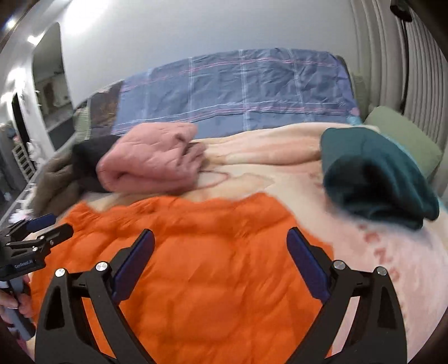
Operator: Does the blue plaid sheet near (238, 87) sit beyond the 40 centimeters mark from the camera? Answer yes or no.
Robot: Yes.
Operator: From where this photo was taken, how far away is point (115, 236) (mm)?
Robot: 200 millimeters from the camera.
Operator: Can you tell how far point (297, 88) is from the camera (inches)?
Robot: Looks like 29.6 inches.
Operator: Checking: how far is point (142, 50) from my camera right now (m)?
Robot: About 0.857 meters.
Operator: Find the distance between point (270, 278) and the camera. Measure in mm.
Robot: Close to 137 millimeters.
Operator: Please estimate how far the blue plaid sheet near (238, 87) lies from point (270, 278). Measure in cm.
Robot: About 91.3 centimeters.
